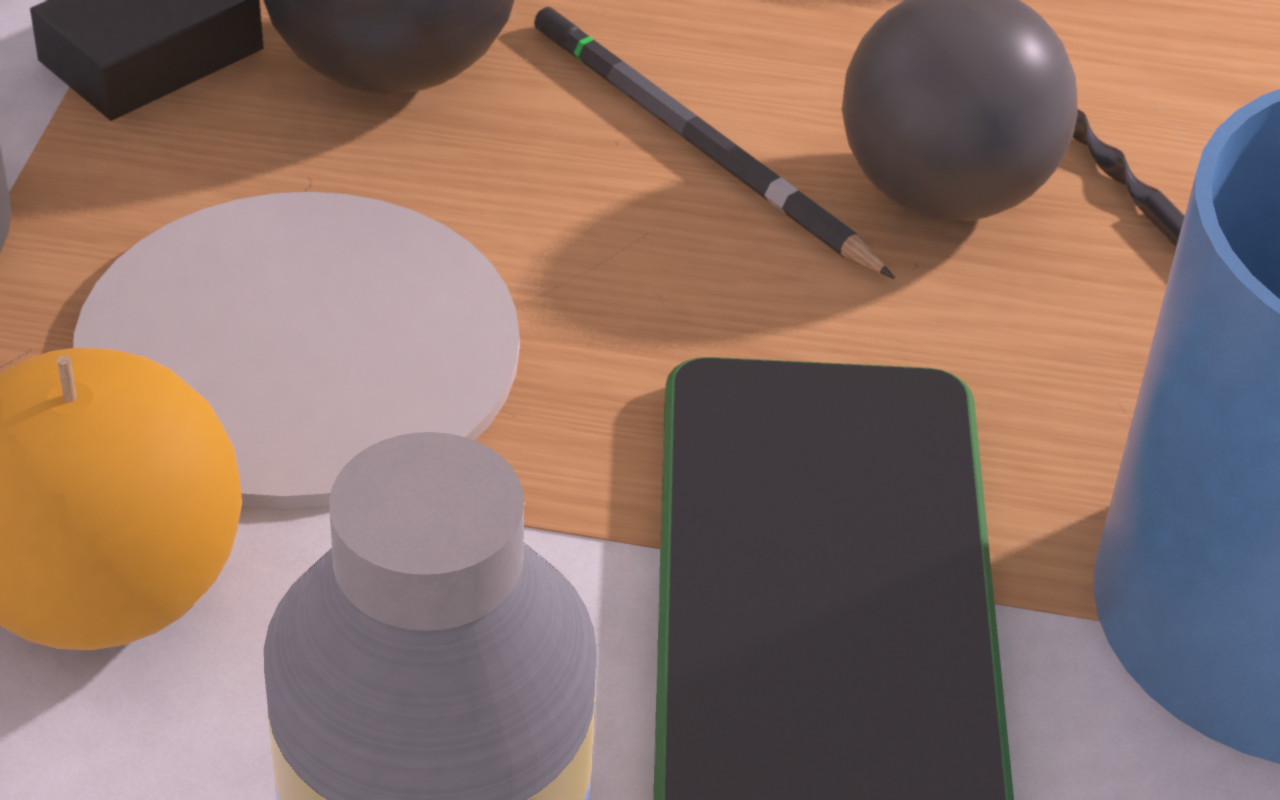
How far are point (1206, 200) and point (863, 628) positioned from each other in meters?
0.116

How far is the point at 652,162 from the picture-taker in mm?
623

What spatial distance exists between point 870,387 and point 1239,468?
0.118 meters

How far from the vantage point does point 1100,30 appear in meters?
0.672

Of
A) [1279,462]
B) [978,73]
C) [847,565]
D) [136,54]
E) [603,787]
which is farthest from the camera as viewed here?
[136,54]

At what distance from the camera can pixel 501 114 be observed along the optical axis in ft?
2.082

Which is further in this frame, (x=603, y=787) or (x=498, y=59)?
(x=498, y=59)

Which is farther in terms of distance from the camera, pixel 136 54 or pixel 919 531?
pixel 136 54

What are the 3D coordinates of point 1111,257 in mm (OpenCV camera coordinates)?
(115, -35, 605)

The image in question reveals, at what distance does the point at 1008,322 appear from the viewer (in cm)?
58.7

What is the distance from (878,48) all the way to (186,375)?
0.179m

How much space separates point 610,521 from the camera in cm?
53.6

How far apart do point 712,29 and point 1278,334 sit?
26.5cm

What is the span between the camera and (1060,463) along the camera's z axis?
1.817ft

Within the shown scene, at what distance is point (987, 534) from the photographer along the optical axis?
52.9 cm

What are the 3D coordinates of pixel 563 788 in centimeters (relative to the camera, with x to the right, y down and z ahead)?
(-1.3, 6.4, 40.7)

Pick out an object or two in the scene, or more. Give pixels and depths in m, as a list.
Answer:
- pencil (708,140): 0.621 m
- ball (959,106): 0.572 m

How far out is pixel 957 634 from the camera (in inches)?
19.93
